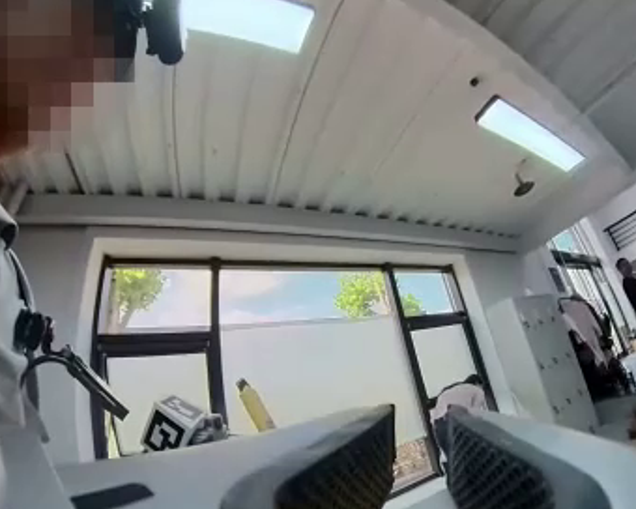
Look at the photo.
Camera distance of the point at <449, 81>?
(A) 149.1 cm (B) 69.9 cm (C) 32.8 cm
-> (A) 149.1 cm
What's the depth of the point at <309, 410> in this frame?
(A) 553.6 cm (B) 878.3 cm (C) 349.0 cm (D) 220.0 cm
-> (D) 220.0 cm
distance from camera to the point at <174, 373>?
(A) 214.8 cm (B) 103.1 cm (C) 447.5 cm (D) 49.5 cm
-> (A) 214.8 cm
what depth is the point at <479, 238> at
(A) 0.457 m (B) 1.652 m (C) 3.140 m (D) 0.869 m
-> (C) 3.140 m
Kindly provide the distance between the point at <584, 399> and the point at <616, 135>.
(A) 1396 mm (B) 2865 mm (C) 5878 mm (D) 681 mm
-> (B) 2865 mm
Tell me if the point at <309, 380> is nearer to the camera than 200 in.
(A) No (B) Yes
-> (B) Yes
